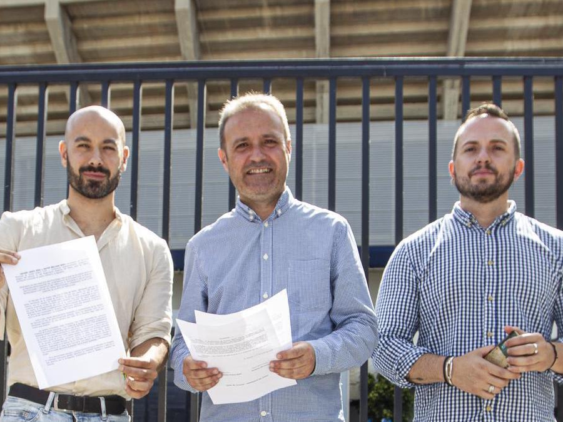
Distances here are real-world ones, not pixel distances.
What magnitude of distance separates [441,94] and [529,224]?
1356 cm

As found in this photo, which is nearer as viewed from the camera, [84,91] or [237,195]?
[237,195]

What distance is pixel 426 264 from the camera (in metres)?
3.02

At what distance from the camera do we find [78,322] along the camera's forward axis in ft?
8.76

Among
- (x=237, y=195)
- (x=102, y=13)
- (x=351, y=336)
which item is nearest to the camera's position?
(x=351, y=336)

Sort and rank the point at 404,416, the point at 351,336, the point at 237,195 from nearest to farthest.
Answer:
the point at 351,336 < the point at 237,195 < the point at 404,416

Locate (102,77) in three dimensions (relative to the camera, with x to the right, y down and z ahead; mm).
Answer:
(-818, -610, 3428)

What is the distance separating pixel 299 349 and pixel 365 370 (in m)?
0.78

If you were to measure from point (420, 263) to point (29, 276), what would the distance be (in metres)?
1.50

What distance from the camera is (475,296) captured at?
2.91 meters

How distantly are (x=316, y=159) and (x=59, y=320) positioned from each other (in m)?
10.8

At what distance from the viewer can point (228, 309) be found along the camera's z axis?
111 inches

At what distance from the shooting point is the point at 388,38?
15768mm

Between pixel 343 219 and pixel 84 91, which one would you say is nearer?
pixel 343 219

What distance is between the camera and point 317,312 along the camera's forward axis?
2788 millimetres

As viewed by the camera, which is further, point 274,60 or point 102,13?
point 102,13

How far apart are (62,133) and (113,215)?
11.2 m

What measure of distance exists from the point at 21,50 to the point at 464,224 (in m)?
15.4

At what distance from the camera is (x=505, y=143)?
120 inches

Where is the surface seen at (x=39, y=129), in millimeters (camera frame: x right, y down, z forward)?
(-1090, -369, 3357)

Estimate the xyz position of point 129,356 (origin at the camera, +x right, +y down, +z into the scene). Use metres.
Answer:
(-0.58, 0.56, 2.86)

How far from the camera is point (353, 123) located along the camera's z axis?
13.5 metres

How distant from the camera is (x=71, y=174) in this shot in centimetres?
304
